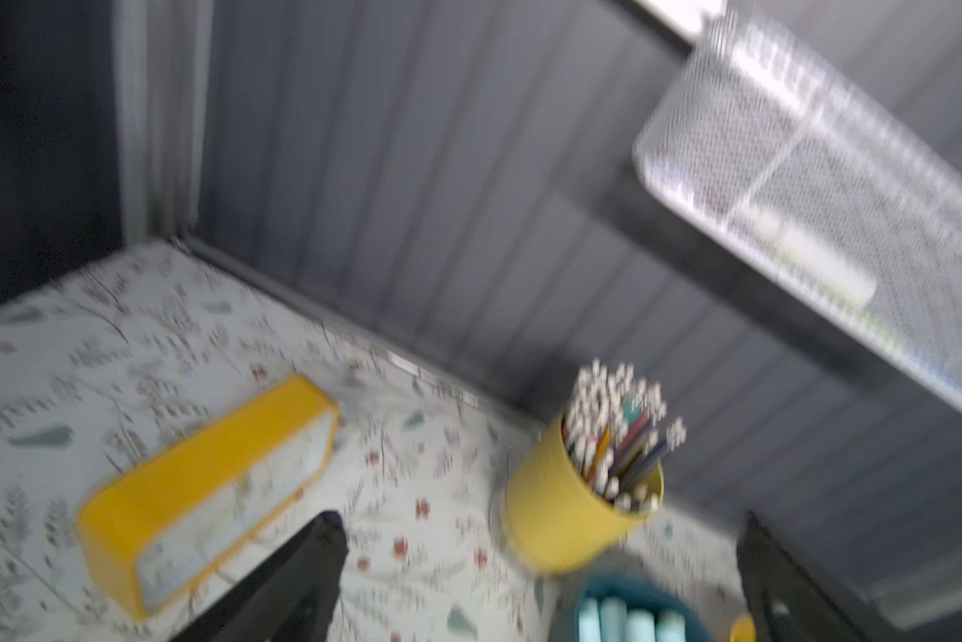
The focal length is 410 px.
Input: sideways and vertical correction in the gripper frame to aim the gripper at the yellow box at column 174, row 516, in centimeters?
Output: left: 21 centimeters, then down: 12 centimeters
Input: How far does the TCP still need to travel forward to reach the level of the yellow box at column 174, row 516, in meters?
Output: 0.09 meters
